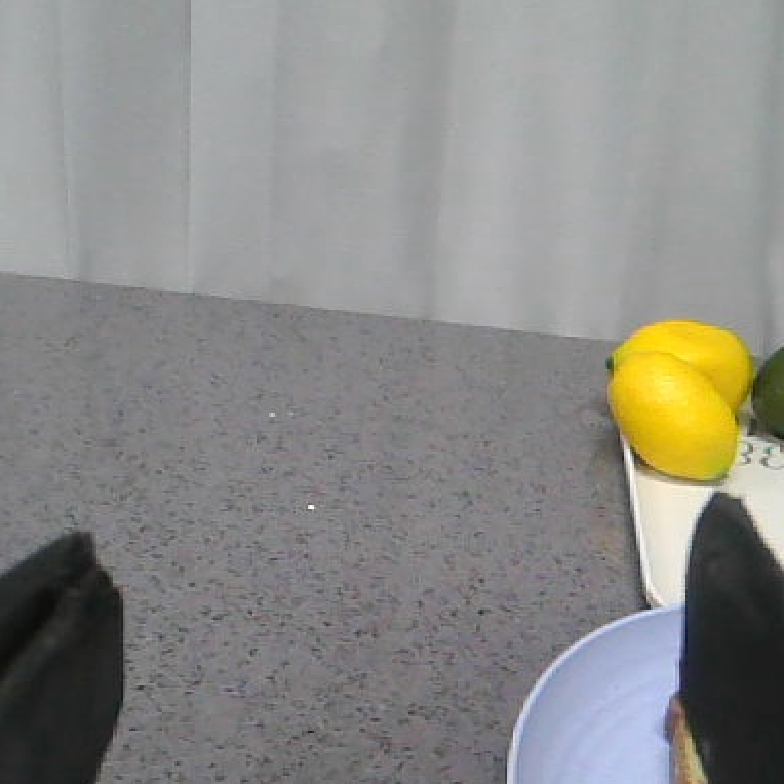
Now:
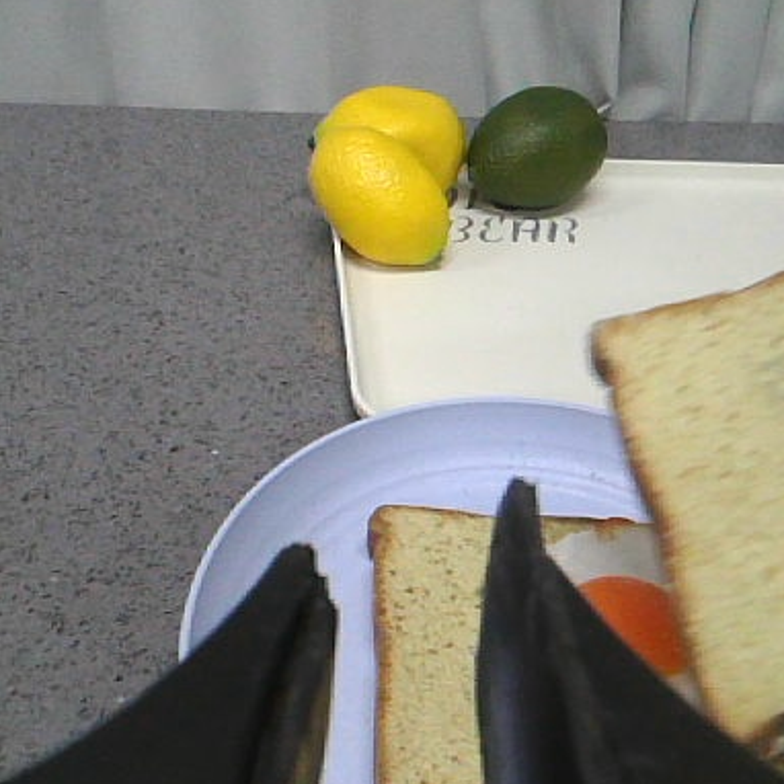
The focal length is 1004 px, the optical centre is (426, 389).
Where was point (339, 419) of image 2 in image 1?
[630, 607]
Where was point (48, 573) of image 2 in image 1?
[377, 700]
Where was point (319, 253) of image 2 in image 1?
[607, 459]
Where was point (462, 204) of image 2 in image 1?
[744, 431]
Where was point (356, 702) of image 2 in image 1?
out of view
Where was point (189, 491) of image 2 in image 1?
[495, 650]
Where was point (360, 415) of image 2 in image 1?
[651, 605]
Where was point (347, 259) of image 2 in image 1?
[637, 468]
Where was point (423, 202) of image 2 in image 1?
[716, 424]
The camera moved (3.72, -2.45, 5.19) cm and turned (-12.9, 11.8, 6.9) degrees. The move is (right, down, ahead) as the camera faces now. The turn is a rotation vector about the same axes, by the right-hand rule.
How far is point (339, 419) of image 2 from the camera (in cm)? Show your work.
Match in image 1: (630, 607)
Lens distortion: small
Without the rotation = (630, 607) rotated by (12.9, -11.8, -6.9) degrees = (428, 363)
Disparity in x = 428 - 339 = 89 px
Pixels from centre = 428 - 426 = 2 px
Depth = (focal length * move right - pixels from centre * move ahead) / disparity = (1004 * 3.72 - 2 * 5.19) / 89 = (3734.88 - 10.38) / 89 = 3724.5 / 89 = 41.8 cm
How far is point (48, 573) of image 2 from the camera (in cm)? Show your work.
Match in image 1: (377, 700)
Lens distortion: small
Without the rotation = (377, 700) rotated by (12.9, -11.8, -6.9) degrees = (195, 486)
Disparity in x = 195 - 48 = 147 px
Pixels from centre = 195 - 426 = -231 px
Depth = (focal length * move right - pixels from centre * move ahead) / disparity = (1004 * 3.72 - (-231) * 5.19) / 147 = (3734.88 - (-1198.89)) / 147 = 4933.77 / 147 = 33.6 cm
